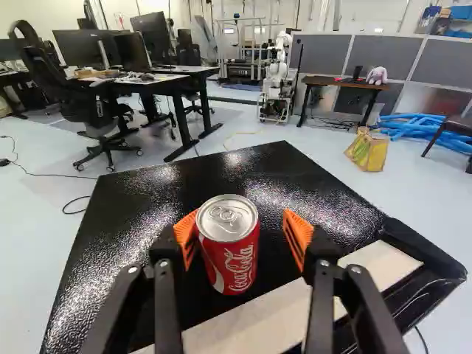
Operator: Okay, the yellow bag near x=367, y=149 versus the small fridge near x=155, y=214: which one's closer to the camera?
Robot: It looks like the small fridge is nearer.
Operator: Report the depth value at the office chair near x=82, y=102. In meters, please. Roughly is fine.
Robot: About 1.43 m.
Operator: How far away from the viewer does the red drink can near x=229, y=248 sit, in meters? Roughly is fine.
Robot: The camera is 0.14 m from the red drink can near x=229, y=248.
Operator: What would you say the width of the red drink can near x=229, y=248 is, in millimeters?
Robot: Looks like 50 mm.
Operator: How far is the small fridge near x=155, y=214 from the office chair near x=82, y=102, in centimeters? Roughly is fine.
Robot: Roughly 180 cm.
